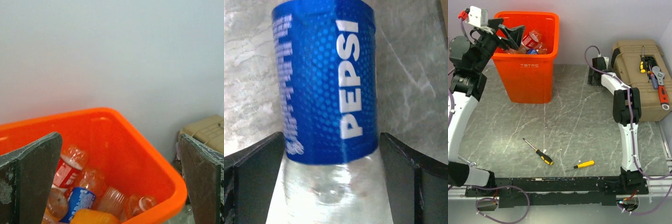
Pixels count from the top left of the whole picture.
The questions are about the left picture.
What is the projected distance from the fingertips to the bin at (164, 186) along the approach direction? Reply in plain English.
Projected onto the approach axis, the distance from the fingertips to the bin at (164, 186) comes to 1.5 inches.
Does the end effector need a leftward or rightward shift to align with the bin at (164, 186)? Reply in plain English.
To reach the bin at (164, 186), the hand has to go right.
